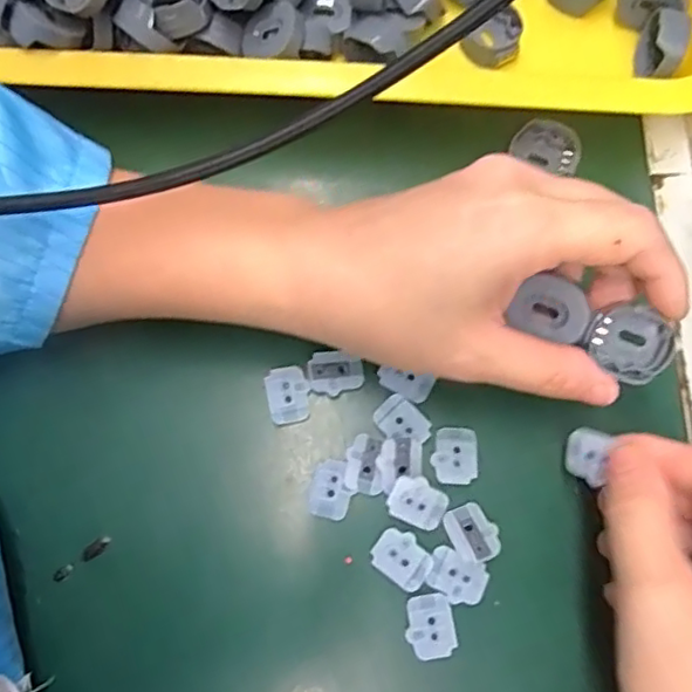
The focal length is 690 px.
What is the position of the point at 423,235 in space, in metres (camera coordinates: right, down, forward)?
(0.024, -0.034, 0.213)

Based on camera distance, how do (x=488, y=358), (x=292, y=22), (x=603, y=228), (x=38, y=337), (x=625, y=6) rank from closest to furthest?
(x=603, y=228) → (x=488, y=358) → (x=38, y=337) → (x=292, y=22) → (x=625, y=6)

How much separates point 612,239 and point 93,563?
8.54 inches

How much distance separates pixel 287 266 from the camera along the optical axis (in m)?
0.224

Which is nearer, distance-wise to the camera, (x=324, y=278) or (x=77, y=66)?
(x=324, y=278)

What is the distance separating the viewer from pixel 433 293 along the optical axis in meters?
0.213

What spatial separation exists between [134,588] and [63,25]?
219mm

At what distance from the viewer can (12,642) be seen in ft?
0.748

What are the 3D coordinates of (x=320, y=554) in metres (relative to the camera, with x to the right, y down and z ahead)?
(-0.010, 0.081, 0.268)

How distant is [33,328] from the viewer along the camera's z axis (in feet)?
0.801

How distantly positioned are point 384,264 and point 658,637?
0.131m

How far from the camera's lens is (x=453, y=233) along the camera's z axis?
0.685ft

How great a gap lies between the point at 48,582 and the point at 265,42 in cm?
22.7

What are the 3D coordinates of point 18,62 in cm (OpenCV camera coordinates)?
(-12.8, -11.1, 27.2)

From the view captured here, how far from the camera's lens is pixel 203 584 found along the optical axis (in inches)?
10.39

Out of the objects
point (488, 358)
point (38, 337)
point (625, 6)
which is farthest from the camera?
point (625, 6)

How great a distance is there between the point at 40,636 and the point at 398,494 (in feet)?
0.459

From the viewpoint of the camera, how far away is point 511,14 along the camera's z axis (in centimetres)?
30.2

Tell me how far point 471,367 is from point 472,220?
4.8 centimetres

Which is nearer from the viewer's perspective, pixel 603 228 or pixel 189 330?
pixel 603 228

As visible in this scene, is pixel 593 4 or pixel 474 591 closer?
pixel 474 591

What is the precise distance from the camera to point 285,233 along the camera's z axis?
22.9 centimetres

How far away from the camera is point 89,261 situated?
22.7 cm
